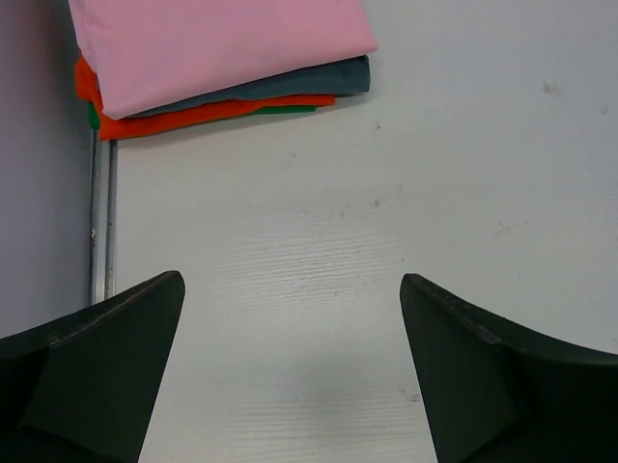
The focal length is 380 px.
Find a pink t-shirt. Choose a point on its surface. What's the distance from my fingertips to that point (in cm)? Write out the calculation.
Where the fingertips would meet: pixel (290, 280), depth ~ 14.9 cm
Pink t-shirt: pixel (222, 43), depth ~ 33.5 cm
Forward = object depth - fingertip depth = 33.5 - 14.9 = 18.6 cm
Right of the fingertips ~ -6.8 cm
Down from the fingertips ~ -19.0 cm
Total distance = sqrt(forward**2 + right**2 + down**2) = sqrt(18.6**2 + (-6.8)**2 + (-19.0)**2) = 27.4 cm
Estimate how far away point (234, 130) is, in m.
0.416
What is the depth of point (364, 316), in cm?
36.6
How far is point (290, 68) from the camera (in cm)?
34.3
